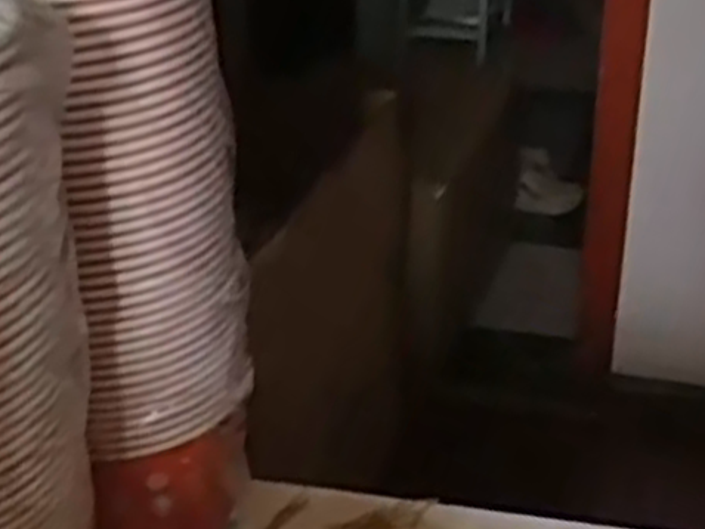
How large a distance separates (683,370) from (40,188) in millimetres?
1999

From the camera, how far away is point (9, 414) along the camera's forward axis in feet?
1.735

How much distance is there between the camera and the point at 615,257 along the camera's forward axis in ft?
6.816

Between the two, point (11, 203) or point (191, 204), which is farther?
point (191, 204)

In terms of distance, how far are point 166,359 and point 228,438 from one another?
84 mm

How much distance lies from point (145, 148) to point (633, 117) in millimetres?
1176

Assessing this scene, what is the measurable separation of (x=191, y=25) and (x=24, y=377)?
0.210 meters

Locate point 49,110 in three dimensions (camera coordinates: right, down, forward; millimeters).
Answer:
(-141, -72, 517)

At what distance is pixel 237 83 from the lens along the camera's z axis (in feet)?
6.730

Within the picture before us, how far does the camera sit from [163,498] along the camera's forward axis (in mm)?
725

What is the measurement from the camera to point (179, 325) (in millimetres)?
673

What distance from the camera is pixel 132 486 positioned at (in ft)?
2.323

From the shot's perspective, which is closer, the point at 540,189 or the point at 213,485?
the point at 213,485

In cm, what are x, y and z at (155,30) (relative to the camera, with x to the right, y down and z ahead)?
(-10.4, -12.4, 58.8)

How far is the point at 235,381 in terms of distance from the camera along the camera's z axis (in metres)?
0.719

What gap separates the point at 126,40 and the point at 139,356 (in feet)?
0.636

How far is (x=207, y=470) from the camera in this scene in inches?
29.00

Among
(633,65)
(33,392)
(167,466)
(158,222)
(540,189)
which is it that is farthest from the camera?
(540,189)

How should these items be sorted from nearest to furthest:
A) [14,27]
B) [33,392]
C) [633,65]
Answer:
[14,27]
[33,392]
[633,65]

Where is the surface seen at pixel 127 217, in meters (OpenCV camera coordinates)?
(-0.126, -0.026, 0.624)

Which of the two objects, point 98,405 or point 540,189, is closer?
point 98,405

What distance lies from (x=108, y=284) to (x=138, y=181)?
0.214ft

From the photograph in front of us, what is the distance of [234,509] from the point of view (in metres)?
0.780
